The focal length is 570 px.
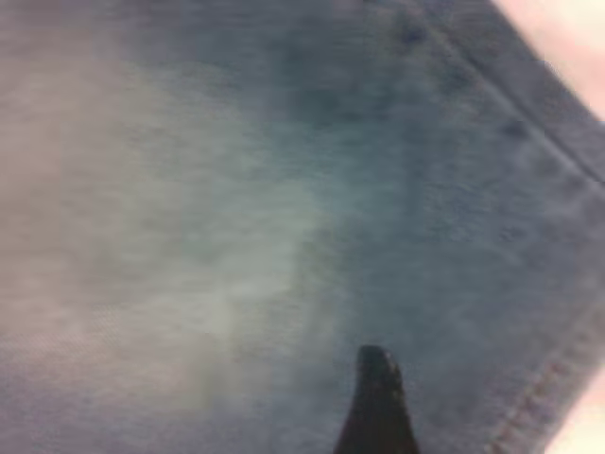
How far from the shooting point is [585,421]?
24.6cm

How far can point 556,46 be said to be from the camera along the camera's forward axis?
21.6 cm

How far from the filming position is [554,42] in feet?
0.706

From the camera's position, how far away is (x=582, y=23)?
0.215m

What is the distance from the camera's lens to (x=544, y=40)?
0.215 metres
